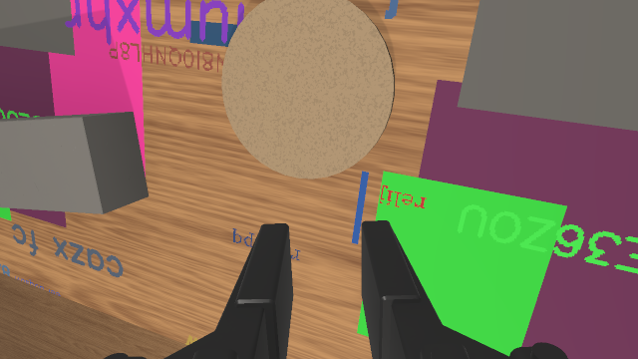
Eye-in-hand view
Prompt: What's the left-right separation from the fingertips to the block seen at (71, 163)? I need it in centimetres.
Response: Left by 13.9 cm

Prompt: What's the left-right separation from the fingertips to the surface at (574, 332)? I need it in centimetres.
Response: Right by 11.7 cm

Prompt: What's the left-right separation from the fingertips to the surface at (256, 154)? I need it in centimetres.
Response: Left by 3.6 cm

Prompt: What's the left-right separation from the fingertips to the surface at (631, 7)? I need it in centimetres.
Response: Right by 11.4 cm

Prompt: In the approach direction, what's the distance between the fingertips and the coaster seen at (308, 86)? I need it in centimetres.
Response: 9.2 cm

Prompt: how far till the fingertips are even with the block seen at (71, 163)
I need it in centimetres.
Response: 10.3 cm

